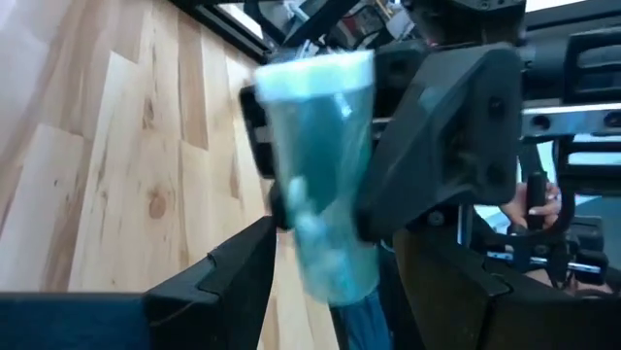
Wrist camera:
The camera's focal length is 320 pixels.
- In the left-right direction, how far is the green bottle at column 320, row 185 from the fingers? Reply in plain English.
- In the left-right direction, the green bottle at column 320, row 185 is displaced from the claw by 0.8 cm left.
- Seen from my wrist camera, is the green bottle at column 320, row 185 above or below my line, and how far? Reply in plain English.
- The gripper's vertical error to the green bottle at column 320, row 185, expressed in its own frame, is 2.4 cm up.
